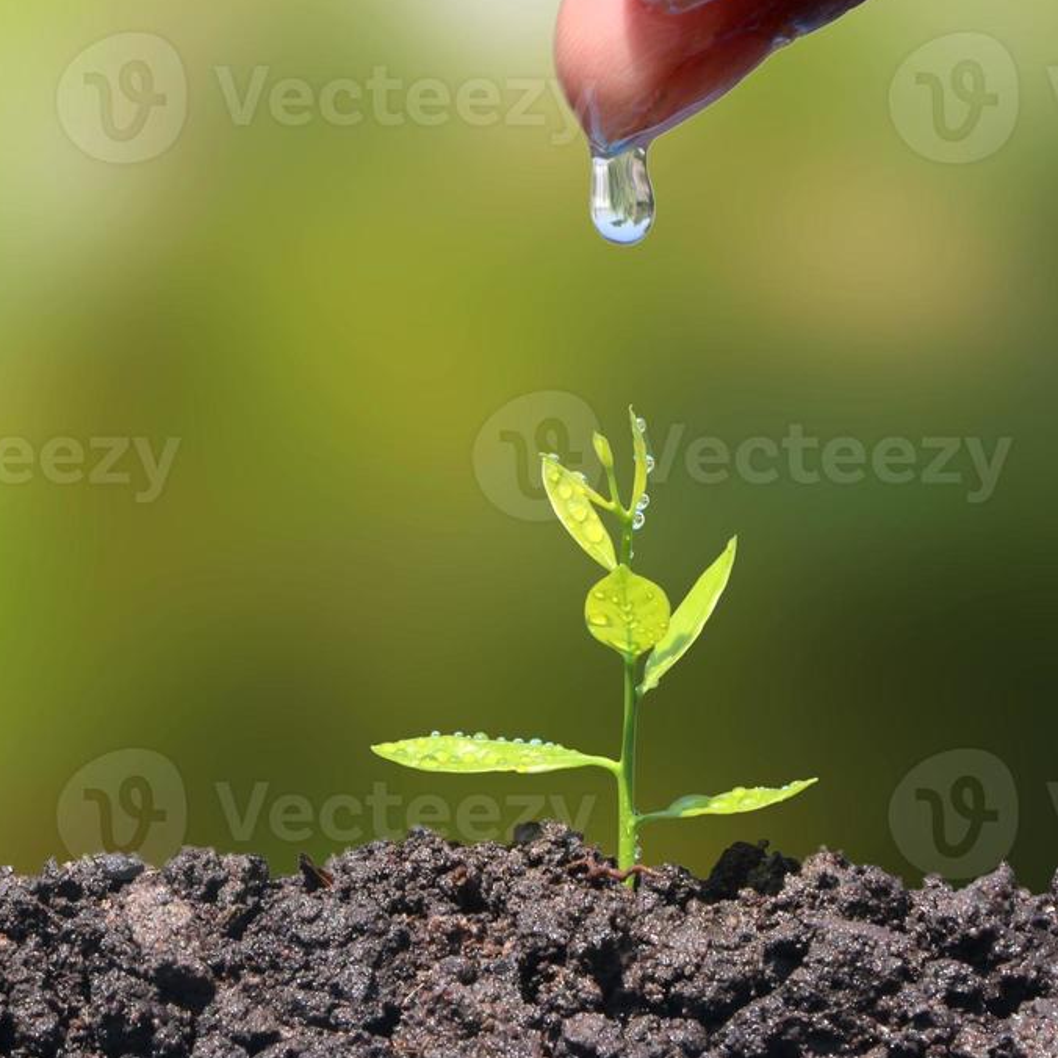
Prompt: Width across the green sprout @ (620, 631), please. A rough figure will do.
Response: Approximately 3cm.

Prompt: If I'm looking through this camera, how far away is the plant stem @ (629, 766)? A rough figure will do.
Response: The depth is 20cm.

Prompt: what's the real distance the plant stem @ (629, 766) to the green sprout @ (620, 631)
A rough figure will do.
Response: 1cm or so.

Prompt: Estimate depth: the green leaf @ (484, 753). A rough figure will do.
Response: Its depth is about 20cm.

